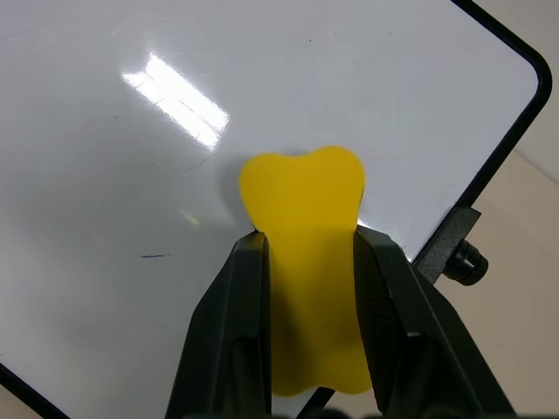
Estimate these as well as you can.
Input: What's the distance to the spot at <387, 210> from the camera position in m? No need to be exact. Digits only.
Output: 0.11
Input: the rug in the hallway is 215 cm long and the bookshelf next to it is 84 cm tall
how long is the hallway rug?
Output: 215 cm
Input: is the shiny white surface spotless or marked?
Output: marked, a few small specks and lines
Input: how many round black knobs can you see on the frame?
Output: just one
Input: How far are the eraser at <307, 217> and the spot at <153, 259> from each other in m? No need to be exact. Digits only.
Output: 0.05
Input: Does the spot at <380, 17> lie farther from the camera than the eraser at <307, 217>? Yes or no?
Output: yes
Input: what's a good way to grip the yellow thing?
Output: gently by its sides, around the narrower middle
